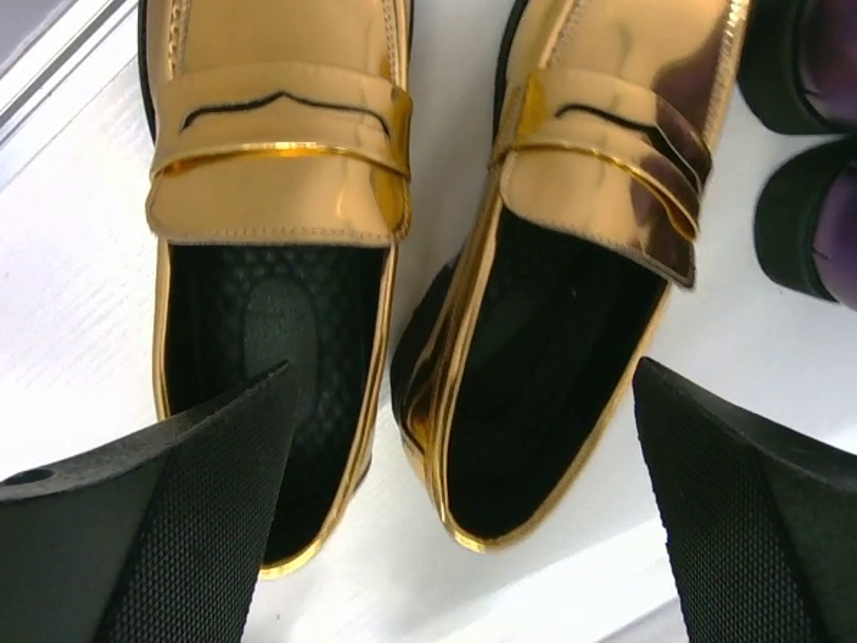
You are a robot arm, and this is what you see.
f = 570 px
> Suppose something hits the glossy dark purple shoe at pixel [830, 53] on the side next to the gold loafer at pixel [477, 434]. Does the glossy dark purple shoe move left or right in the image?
right
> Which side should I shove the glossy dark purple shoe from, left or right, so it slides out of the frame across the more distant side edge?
right
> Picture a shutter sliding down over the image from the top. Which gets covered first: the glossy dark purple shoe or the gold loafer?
the glossy dark purple shoe
